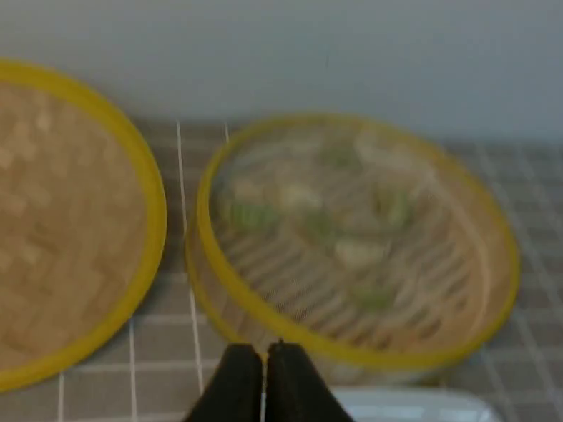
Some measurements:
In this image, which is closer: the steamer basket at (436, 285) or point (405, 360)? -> Point (405, 360)
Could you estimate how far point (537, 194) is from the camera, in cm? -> ~71.7 cm
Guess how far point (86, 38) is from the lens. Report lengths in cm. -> ~53.7 cm
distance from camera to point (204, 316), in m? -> ~0.492 m
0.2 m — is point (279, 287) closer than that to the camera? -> No
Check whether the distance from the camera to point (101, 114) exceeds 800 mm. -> No
